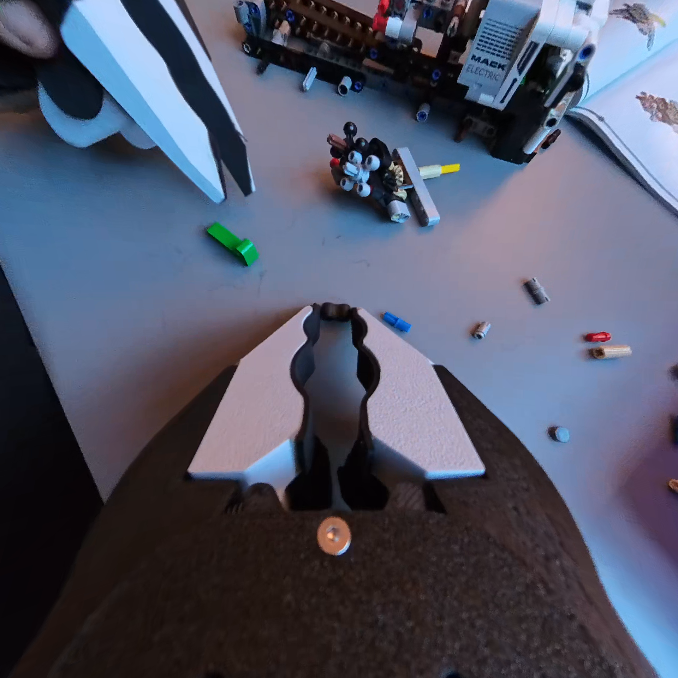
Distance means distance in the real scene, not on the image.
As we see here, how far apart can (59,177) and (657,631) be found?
378 mm

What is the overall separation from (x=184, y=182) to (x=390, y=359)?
164 millimetres

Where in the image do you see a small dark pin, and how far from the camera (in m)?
(334, 311), 0.149 m

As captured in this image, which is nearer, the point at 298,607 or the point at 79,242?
the point at 298,607

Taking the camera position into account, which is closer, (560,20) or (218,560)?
(218,560)

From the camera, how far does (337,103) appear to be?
0.194 m

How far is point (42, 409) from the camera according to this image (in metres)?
0.130

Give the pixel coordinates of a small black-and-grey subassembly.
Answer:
[381, 176]

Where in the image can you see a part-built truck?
(422, 47)

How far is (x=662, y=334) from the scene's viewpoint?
168mm

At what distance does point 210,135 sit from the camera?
0.121 m

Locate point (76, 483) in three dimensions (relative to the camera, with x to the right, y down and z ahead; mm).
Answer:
(-115, 63, 124)

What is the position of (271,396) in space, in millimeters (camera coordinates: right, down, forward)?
(-20, 17, 83)

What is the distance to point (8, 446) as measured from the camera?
0.121 metres

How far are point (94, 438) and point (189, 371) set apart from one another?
0.160ft

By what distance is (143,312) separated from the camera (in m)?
0.147

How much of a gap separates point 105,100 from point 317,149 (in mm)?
110

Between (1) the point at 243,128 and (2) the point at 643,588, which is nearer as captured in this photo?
(2) the point at 643,588

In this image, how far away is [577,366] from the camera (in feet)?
0.520

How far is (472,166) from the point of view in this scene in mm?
190
